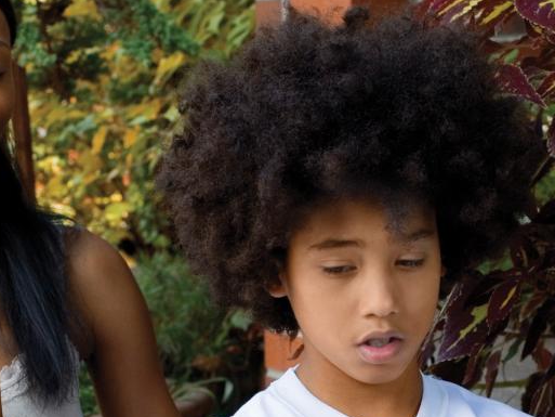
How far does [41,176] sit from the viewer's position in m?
4.90

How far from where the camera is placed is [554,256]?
7.16 feet

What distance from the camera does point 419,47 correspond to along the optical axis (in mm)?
1777

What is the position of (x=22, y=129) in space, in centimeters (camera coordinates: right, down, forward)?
(-58, -18, 349)

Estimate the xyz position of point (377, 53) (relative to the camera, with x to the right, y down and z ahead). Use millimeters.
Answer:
(113, -176, 1752)

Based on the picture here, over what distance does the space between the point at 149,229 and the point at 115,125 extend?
381 mm

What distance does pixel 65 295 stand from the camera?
214cm

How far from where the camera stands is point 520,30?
3.42 meters

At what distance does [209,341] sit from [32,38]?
1162 mm

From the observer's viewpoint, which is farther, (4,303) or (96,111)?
(96,111)

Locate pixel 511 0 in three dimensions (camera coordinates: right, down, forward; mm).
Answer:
(318, -283, 2118)

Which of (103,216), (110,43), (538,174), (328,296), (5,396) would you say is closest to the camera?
(328,296)

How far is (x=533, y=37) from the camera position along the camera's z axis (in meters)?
2.21

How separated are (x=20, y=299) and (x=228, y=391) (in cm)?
196

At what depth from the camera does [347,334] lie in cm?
165

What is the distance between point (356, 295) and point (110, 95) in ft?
9.51

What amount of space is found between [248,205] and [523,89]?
43 centimetres

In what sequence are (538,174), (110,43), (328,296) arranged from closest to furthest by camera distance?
1. (328,296)
2. (538,174)
3. (110,43)

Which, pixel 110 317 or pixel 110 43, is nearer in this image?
pixel 110 317

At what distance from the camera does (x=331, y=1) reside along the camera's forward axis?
10.6 ft

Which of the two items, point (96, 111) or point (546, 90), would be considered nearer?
point (546, 90)

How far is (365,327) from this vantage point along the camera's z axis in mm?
1641

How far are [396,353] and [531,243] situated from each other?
60 cm
